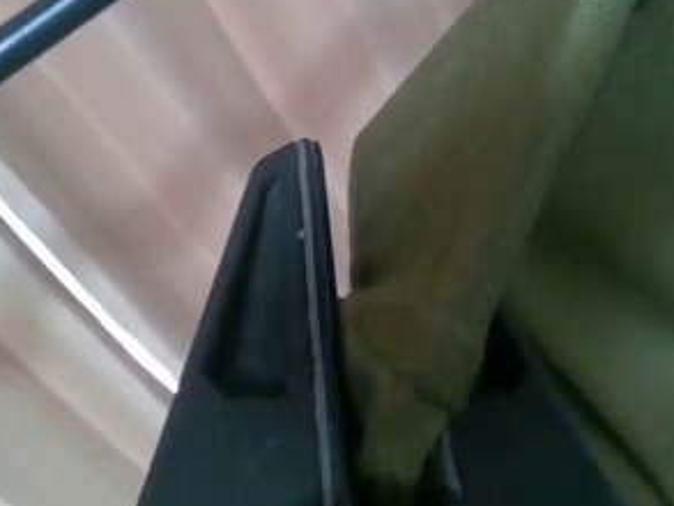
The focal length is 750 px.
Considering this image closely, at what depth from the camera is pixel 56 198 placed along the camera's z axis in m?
0.599

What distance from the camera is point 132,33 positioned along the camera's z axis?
557 millimetres

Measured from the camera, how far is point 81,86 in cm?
56.1

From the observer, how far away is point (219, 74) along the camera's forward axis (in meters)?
0.603

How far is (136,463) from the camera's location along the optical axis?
30.45 inches

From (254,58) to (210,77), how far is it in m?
0.040

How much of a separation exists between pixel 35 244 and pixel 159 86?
168 mm

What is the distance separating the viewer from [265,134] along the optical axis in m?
0.647

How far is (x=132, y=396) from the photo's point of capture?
0.720 meters

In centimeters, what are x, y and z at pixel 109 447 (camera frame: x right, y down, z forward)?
(-22.7, 19.2, 74.5)

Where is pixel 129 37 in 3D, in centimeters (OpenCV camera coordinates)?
(-16.0, -16.6, 55.7)

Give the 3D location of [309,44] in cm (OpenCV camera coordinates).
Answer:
(-2.4, -17.7, 62.3)

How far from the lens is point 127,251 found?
64.5cm

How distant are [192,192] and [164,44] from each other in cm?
13.1

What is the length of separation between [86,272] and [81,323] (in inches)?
1.99

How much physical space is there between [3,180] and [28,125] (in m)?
0.050

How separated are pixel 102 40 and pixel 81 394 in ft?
1.102

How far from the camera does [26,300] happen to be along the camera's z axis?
2.057ft
